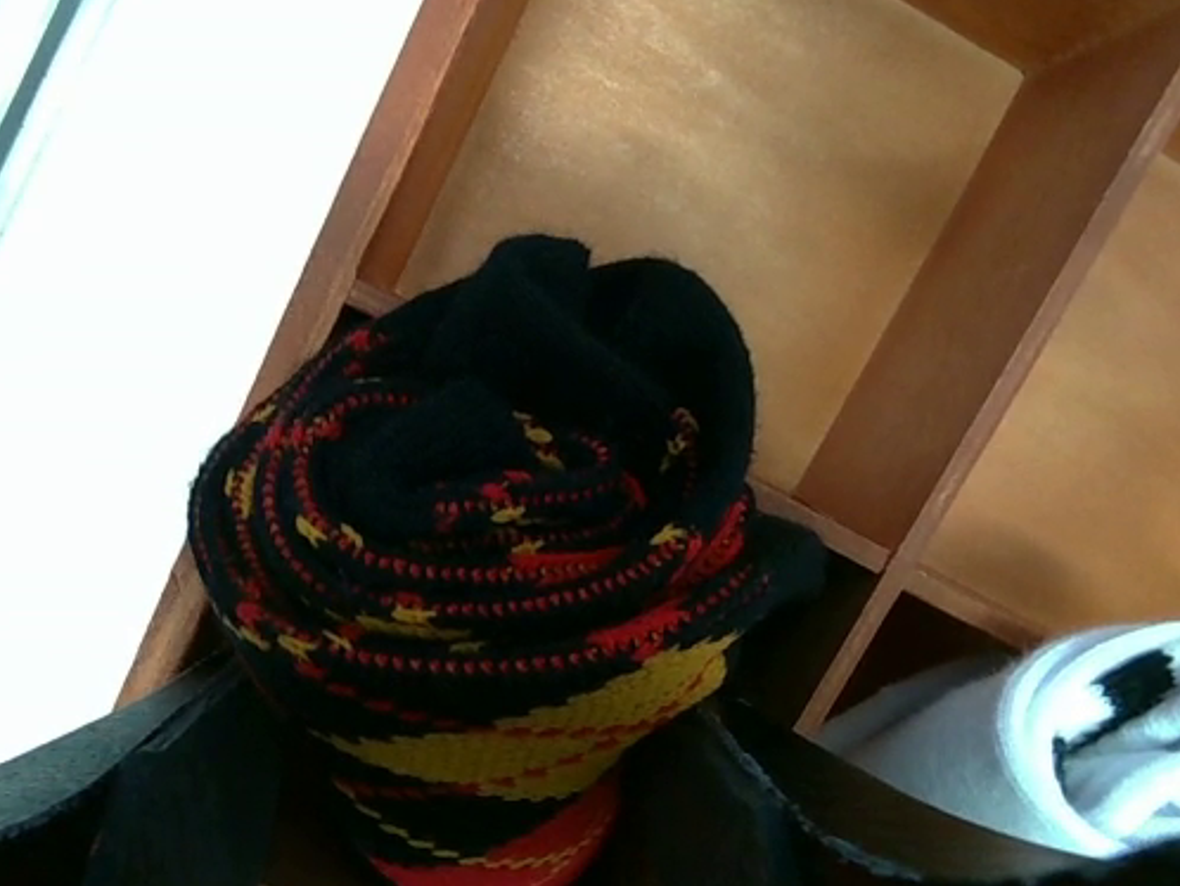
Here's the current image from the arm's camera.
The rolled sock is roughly 2.4 in across.
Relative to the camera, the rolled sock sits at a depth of 3.7 in.
